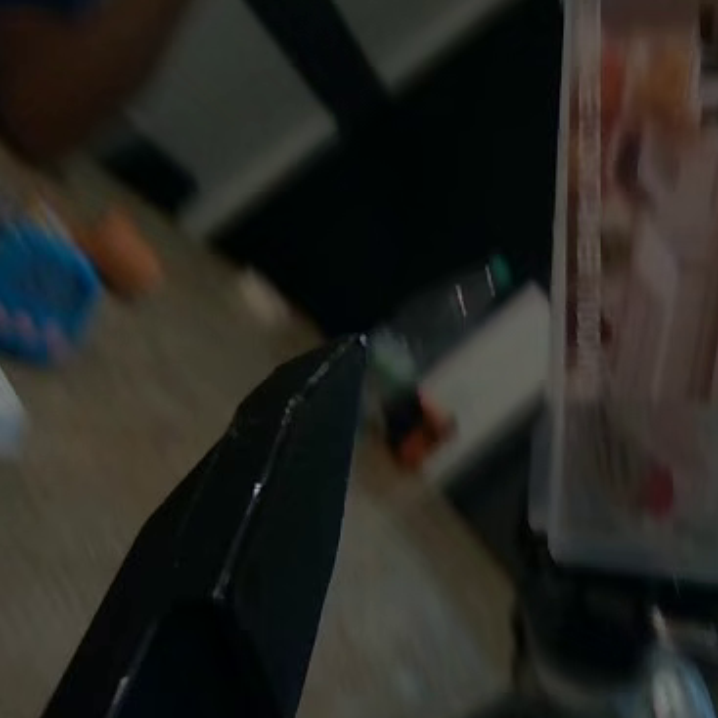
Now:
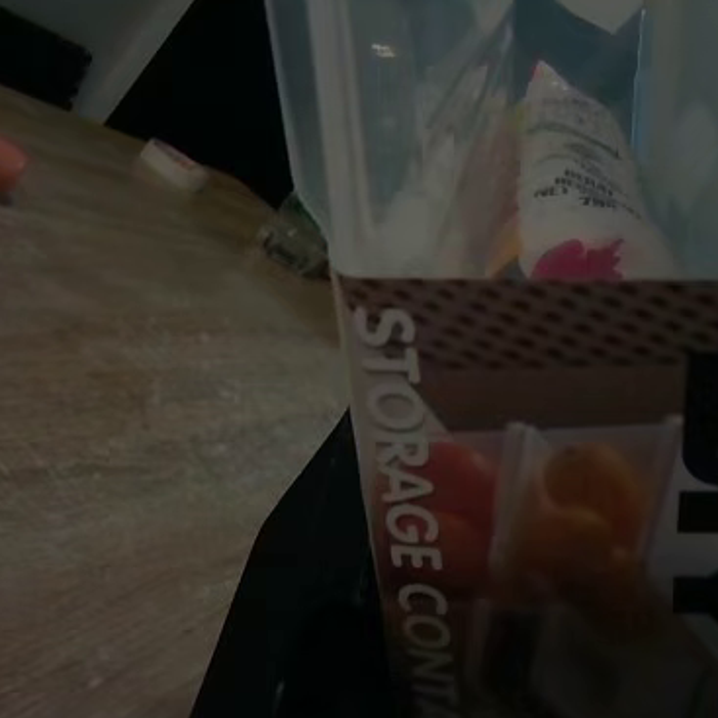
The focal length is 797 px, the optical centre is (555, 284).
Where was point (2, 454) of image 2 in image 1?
[98, 540]
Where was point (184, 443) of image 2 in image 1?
hidden
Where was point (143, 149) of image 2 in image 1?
[242, 277]
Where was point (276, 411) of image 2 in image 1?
hidden
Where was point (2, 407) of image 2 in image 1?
[103, 494]
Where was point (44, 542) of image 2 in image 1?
hidden
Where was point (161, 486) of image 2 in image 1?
hidden
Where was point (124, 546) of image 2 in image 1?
hidden
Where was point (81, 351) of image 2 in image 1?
[170, 455]
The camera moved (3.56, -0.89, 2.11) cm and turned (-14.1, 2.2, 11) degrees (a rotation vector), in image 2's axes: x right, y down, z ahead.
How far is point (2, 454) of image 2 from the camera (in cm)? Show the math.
Match in image 1: (98, 540)
Lens distortion: small
Corrected for the turn = (98, 540) rotated by (14.1, -2.2, -11) degrees = (122, 421)
Shift in x = 122 - 2 = 120 px
Pixels from centre = 122 - 555 = -433 px
Depth = (focal length * move right - pixels from centre * move ahead) / shift = (797 * 3.56 - (-433) * 2.11) / 120 = (2837.32 - (-913.63)) / 120 = 3750.95 / 120 = 31.3 cm
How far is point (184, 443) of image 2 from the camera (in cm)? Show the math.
Match in image 1: hidden, so can't triangulate
Estimated depth ≈ 41.0 cm
